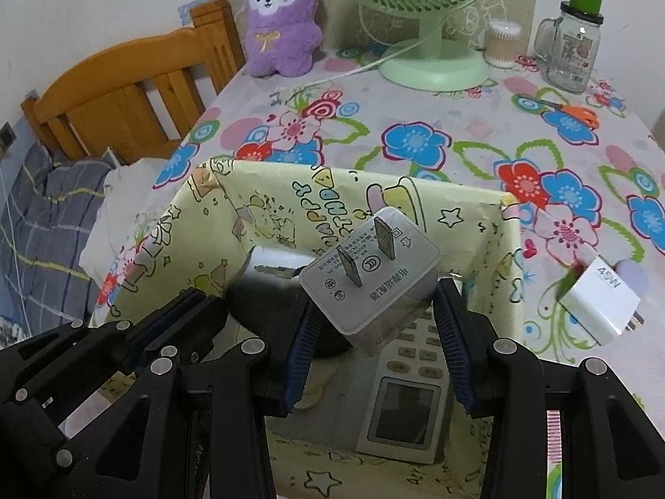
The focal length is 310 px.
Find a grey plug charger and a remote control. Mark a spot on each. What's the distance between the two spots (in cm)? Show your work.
Grey plug charger: pixel (374, 284), depth ≈ 8.7 cm
Remote control: pixel (407, 399), depth ≈ 15.0 cm
Difference in the image plane ≈ 8.6 cm
Depth difference = 15.0 − 8.7 = 6.3 cm
Straight-line distance = √(difference in the image plane² + depth difference²) = √(8.6² + 6.3²) = 10.7 cm
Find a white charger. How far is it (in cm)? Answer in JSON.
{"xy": [603, 302], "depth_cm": 17.6}
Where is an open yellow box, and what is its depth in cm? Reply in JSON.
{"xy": [504, 261], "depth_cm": 13.5}
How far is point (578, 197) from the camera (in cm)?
27.3
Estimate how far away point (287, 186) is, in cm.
17.6
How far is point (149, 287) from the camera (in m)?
0.14
